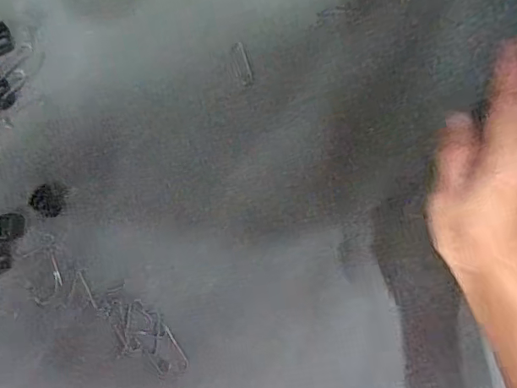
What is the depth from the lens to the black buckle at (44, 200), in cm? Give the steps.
Edges: (28, 201), (65, 201)
Real size across the view ≈ 3.2 cm
Apparent size = 65 - 28 = 37 px
Focal length ≈ 510 px
Depth = focal length · real size / apparent size = 510 · 3.2 / 37 = 44.1 cm
